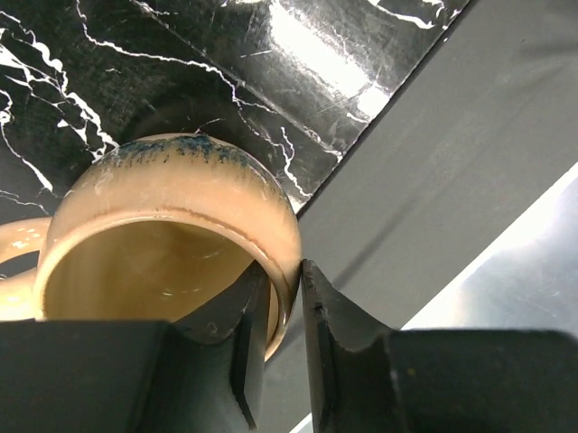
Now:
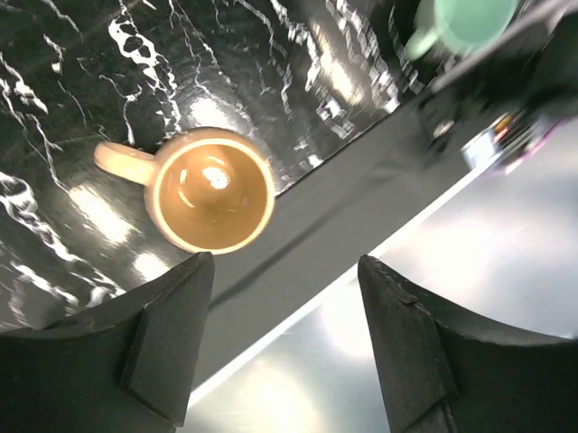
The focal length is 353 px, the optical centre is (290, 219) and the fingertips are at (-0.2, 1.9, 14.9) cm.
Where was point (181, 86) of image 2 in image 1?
[70, 59]
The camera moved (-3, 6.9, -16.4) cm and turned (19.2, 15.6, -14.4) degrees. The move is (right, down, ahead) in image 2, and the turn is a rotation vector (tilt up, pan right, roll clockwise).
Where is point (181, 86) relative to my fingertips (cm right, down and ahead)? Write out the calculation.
In image 1: (70, 59)
Lens distortion: small
Without the rotation = (70, 59) rotated by (-19.2, -15.6, 14.4) degrees = (-11, 104)
Shift in x = -11 − 181 = -192 px
Pixels from centre = -11 − 290 = -301 px
Depth = (focal length × move right − pixels from centre × move ahead) / shift = (353 × (-3) − (-301) × (-16.4)) / (-192) = (-1059 − 4936.4) / (-192) = -5995.4 / (-192) = 31.2 cm
Right of the camera ≈ -9.7 cm
Down from the camera ≈ -11.9 cm
Offset = (right, down, depth) − fingertips = (-9.7, -11.9, 31.2) − (-0.2, 1.9, 14.9) = (-9.5, -13.8, 16.3) cm
Would closing now pinch that exact spot? no
